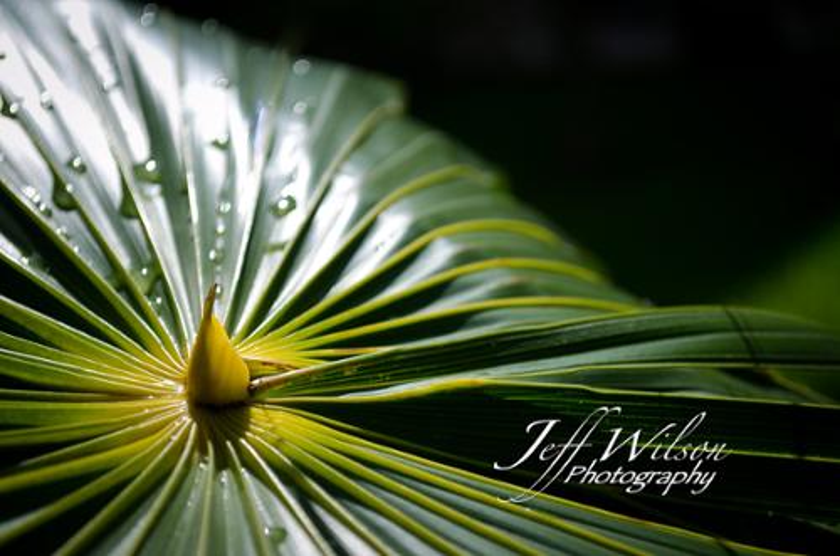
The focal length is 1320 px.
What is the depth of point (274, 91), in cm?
44.1
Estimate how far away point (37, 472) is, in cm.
29.8
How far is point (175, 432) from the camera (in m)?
0.316
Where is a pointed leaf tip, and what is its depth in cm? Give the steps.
Position in the image: (215, 363)
Endpoints: (210, 288), (220, 403)
Span in the image = sqrt((220 - 210)**2 + (403 - 288)**2) = 115 px
Physical span ~ 2.8 cm
Distance = focal length * physical span / span in the image = 1320 * 2.8 / 115 = 32.1 cm
